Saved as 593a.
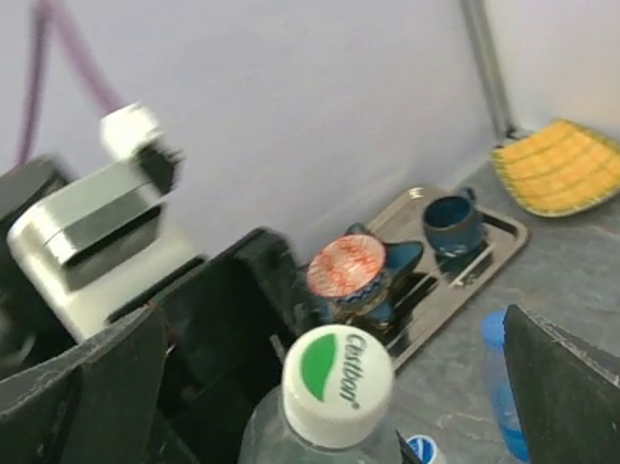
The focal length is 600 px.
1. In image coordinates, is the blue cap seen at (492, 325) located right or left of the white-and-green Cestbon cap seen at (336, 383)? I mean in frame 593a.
right
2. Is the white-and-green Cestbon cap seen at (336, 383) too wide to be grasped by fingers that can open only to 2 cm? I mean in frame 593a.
Yes.
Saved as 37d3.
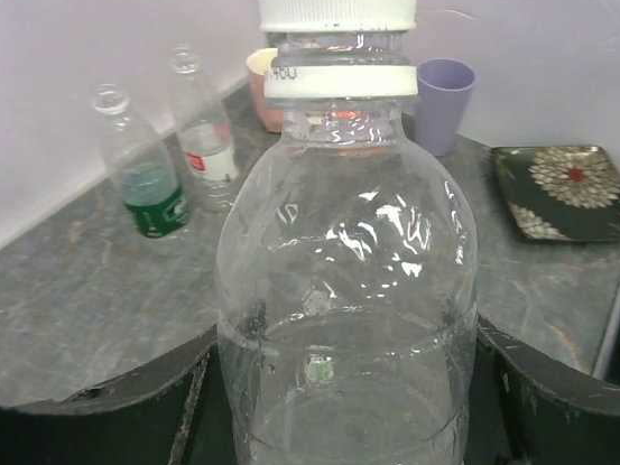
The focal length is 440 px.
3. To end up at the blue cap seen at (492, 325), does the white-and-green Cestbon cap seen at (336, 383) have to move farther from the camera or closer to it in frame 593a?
farther
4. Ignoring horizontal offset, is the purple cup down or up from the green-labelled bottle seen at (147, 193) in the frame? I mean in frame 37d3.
up
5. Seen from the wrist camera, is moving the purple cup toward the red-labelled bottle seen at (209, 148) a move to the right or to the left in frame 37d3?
left
